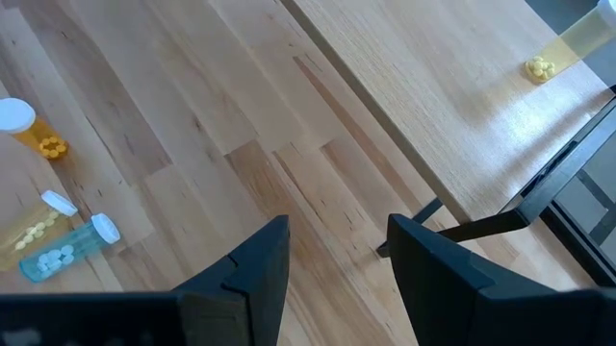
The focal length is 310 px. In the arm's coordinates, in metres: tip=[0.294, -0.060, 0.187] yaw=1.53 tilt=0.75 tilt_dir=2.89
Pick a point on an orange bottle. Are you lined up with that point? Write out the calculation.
Orange bottle: at (28, 126)
Spot straight below the gripper: (285, 270)
Offset right in the image ≈ -0.203 m
Offset up in the image ≈ 0.095 m
Image right, in the arm's axes = (cos(yaw), sin(yaw)) = (cos(1.53), sin(1.53)) = (0.041, 0.999)
Image up, in the arm's axes = (-sin(yaw), cos(yaw)) = (-0.999, 0.041)
Move = offset right * image right + offset up * image up = -0.203 * (0.041, 0.999) + 0.095 * (-0.999, 0.041) = (-0.103, -0.199) m
New position = tip + move = (0.294, -0.060) + (-0.103, -0.199) = (0.191, -0.259) m
Length of the move = sqrt((-0.103)^2 + (-0.199)^2) = 0.224 m
Lined up (within 0.02 m)? 0.224 >= 0.02, so no
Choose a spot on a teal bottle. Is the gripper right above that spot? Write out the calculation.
Teal bottle: at (67, 252)
Spot straight below the gripper: (285, 270)
Offset right in the image ≈ -0.181 m
Offset up in the image ≈ 0.010 m
Image right, in the arm's axes = (cos(yaw), sin(yaw)) = (cos(1.53), sin(1.53)) = (0.041, 0.999)
Image up, in the arm's axes = (-sin(yaw), cos(yaw)) = (-0.999, 0.041)
Move = offset right * image right + offset up * image up = -0.181 * (0.041, 0.999) + 0.010 * (-0.999, 0.041) = (-0.017, -0.180) m
New position = tip + move = (0.294, -0.060) + (-0.017, -0.180) = (0.277, -0.240) m
Length of the move = sqrt((-0.017)^2 + (-0.180)^2) = 0.181 m
Lined up (within 0.02 m)? 0.181 >= 0.02, so no
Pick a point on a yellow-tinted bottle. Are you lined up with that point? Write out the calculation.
Yellow-tinted bottle: at (568, 48)
Spot straight below the gripper: (285, 270)
Offset right in the image ≈ 0.178 m
Offset up in the image ≈ 0.141 m
Image right, in the arm's axes = (cos(yaw), sin(yaw)) = (cos(1.53), sin(1.53)) = (0.041, 0.999)
Image up, in the arm's axes = (-sin(yaw), cos(yaw)) = (-0.999, 0.041)
Move = offset right * image right + offset up * image up = 0.178 * (0.041, 0.999) + 0.141 * (-0.999, 0.041) = (-0.134, 0.184) m
New position = tip + move = (0.294, -0.060) + (-0.134, 0.184) = (0.160, 0.124) m
Length of the move = sqrt((-0.134)^2 + 0.184^2) = 0.228 m
Lined up (within 0.02 m)? 0.228 >= 0.02, so no
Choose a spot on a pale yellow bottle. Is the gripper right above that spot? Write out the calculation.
Pale yellow bottle: at (38, 226)
Spot straight below the gripper: (285, 270)
Offset right in the image ≈ -0.209 m
Offset up in the image ≈ 0.030 m
Image right, in the arm's axes = (cos(yaw), sin(yaw)) = (cos(1.53), sin(1.53)) = (0.041, 0.999)
Image up, in the arm's axes = (-sin(yaw), cos(yaw)) = (-0.999, 0.041)
Move = offset right * image right + offset up * image up = -0.209 * (0.041, 0.999) + 0.030 * (-0.999, 0.041) = (-0.039, -0.208) m
New position = tip + move = (0.294, -0.060) + (-0.039, -0.208) = (0.255, -0.268) m
Length of the move = sqrt((-0.039)^2 + (-0.208)^2) = 0.212 m
Lined up (within 0.02 m)? 0.212 >= 0.02, so no
